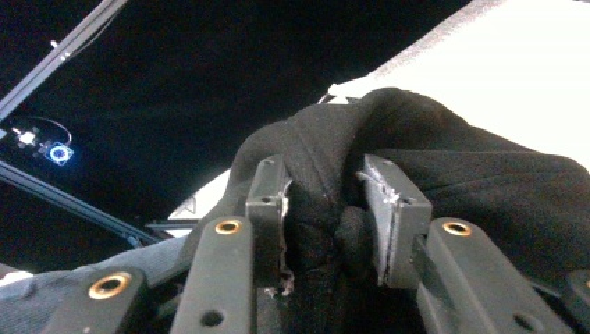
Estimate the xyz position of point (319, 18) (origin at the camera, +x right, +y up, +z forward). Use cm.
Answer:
(9.3, 54.4, 109.8)

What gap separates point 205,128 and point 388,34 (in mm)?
841

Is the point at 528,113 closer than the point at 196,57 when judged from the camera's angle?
Yes

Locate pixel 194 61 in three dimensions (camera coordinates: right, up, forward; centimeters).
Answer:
(-36.6, 38.9, 110.6)

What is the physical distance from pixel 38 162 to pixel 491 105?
1.487m

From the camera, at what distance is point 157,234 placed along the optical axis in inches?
57.95

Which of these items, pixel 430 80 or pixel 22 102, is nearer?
pixel 430 80

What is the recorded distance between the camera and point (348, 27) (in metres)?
1.137

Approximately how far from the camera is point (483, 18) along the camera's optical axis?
50.7 centimetres

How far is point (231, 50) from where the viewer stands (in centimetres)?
110.8

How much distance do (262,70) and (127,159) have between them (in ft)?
2.310

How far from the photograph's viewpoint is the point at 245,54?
3.697 feet

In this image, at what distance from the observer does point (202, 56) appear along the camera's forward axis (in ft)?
3.609

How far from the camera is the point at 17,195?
1121 mm

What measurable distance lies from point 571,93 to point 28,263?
5.390 feet

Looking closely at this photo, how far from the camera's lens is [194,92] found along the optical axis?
1.177 meters

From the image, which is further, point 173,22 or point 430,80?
point 173,22

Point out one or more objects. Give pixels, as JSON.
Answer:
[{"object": "black cap", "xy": [489, 173]}]
